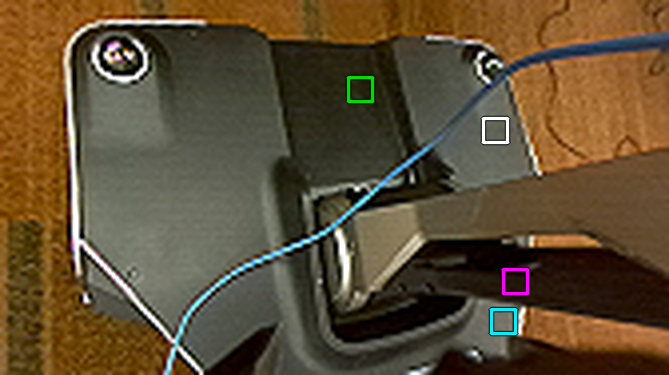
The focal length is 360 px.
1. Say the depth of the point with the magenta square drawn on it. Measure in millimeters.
212mm
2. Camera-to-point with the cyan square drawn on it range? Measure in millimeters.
496mm
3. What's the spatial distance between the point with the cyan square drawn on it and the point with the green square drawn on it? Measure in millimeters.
386mm
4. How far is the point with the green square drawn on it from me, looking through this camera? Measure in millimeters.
544mm
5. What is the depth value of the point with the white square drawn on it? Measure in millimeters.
582mm
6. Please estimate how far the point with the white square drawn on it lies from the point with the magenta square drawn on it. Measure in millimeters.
428mm
